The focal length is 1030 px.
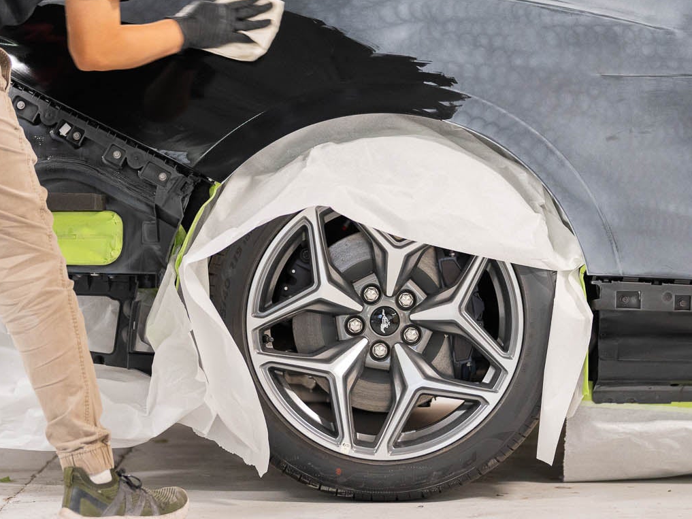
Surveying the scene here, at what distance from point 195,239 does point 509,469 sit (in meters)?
0.91

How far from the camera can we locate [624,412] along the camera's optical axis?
6.71 feet

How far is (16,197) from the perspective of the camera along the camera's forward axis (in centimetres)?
180

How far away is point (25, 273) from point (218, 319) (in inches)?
14.3

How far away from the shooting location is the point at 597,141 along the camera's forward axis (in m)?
2.00

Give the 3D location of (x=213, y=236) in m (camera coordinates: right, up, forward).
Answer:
(-0.26, 0.05, 2.03)

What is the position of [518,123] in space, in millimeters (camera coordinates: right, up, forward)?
(344, 270, 2014)

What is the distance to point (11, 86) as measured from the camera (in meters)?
2.05

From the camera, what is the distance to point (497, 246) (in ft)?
6.37

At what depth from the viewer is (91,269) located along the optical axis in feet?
6.71

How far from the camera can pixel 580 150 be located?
2002 mm

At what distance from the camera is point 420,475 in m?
2.03

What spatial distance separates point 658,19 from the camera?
2013mm

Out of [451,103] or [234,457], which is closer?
[451,103]

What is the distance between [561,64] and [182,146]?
30.3 inches

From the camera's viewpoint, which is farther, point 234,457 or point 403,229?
point 234,457

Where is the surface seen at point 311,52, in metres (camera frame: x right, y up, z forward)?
(-0.07, 0.41, 2.02)

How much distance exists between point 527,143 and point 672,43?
36 centimetres

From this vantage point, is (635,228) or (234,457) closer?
(635,228)

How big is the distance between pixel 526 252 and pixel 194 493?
0.86 m

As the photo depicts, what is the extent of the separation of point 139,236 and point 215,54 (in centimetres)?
39
